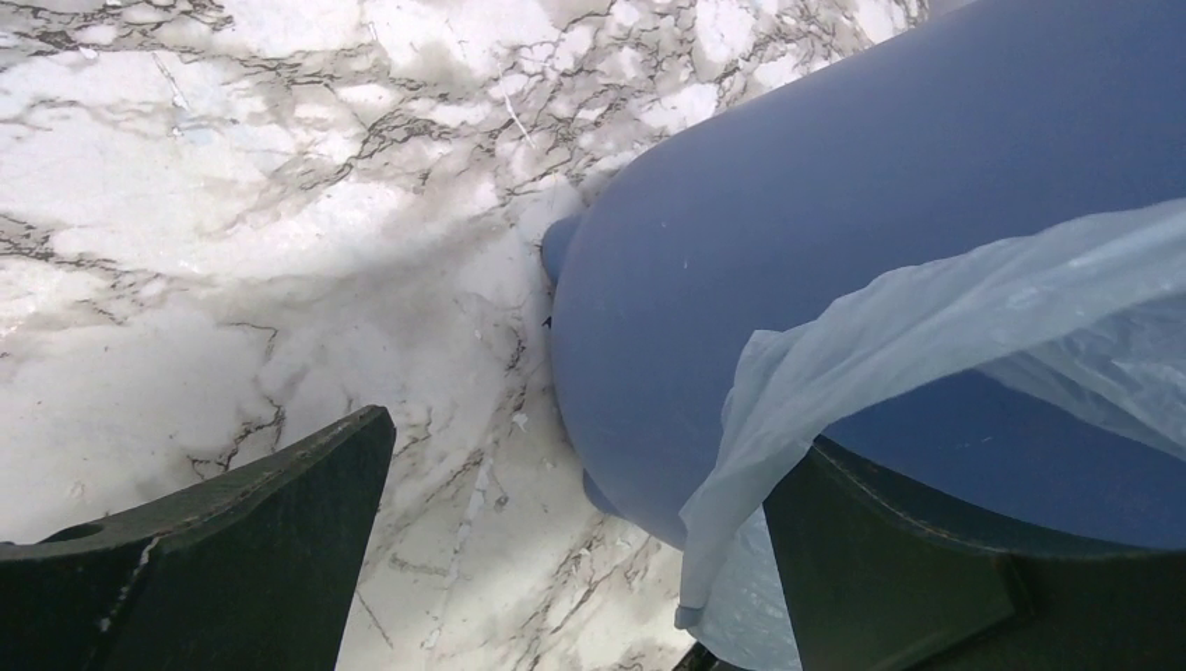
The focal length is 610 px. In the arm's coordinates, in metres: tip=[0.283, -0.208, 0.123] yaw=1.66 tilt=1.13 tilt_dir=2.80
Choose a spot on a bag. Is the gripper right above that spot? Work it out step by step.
Bag: pixel (867, 350)
Where the gripper would land: (386, 411)
Offset right in the picture ≈ 0.016 m
Offset up in the picture ≈ 0.014 m
Picture right, in the arm's axes = (cos(yaw), sin(yaw)) = (cos(1.66), sin(1.66)) = (-0.089, 0.996)
Picture up, in the arm's axes = (-sin(yaw), cos(yaw)) = (-0.996, -0.089)
Move = offset right × picture right + offset up × picture up = 0.016 × (-0.089, 0.996) + 0.014 × (-0.996, -0.089) = (-0.015, 0.015) m
Goal = tip + move = (0.283, -0.208) + (-0.015, 0.015) = (0.268, -0.193) m
Length of the move = √((-0.015)² + 0.015²) = 0.021 m
Lined up (within 0.02 m)? 0.021 ≥ 0.02, so no
